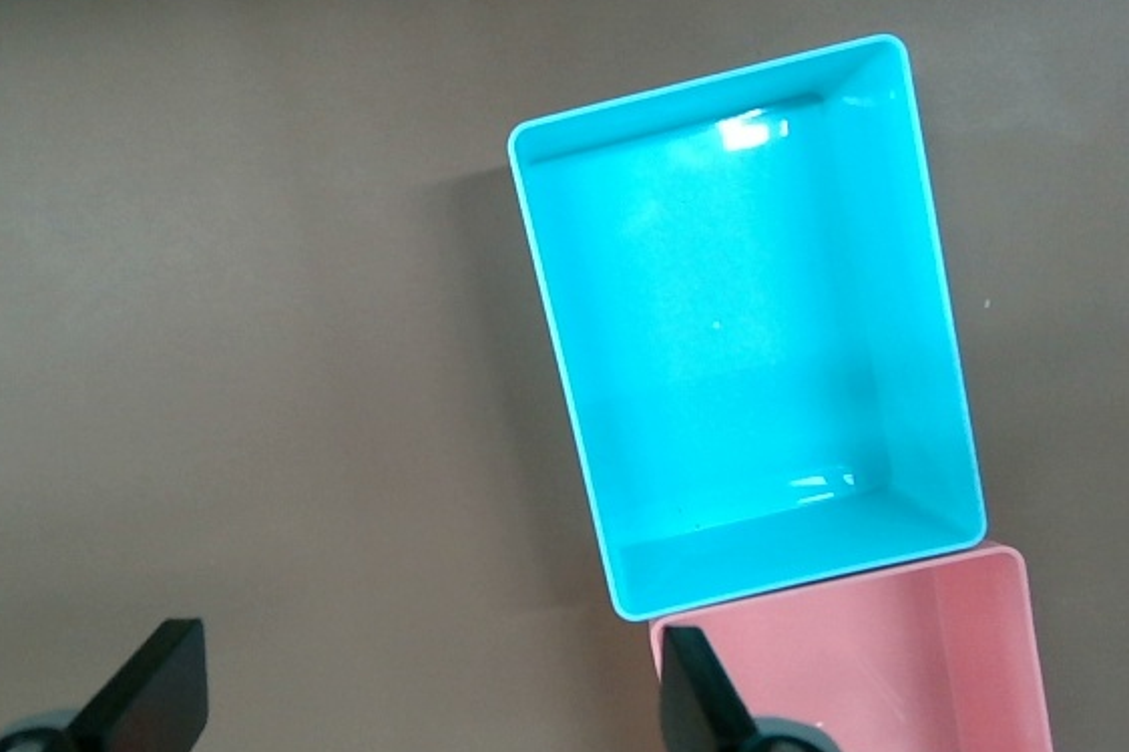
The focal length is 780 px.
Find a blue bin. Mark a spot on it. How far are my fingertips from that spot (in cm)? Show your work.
Where the fingertips would meet: at (439, 642), depth ≈ 16.4 cm
Blue bin: at (734, 226), depth ≈ 56.6 cm
Forward = object depth − fingertip depth = 56.6 − 16.4 = 40.2 cm
Right of the fingertips ≈ 18.8 cm
Down from the fingertips ≈ -15.7 cm
Distance = √(forward² + right² + down²) = √(40.2² + 18.8² + (-15.7)²) = 47.1 cm
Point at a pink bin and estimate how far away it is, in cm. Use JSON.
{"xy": [913, 662], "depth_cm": 59.2}
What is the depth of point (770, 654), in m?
0.59
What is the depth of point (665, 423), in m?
0.58
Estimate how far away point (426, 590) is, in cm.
60.2
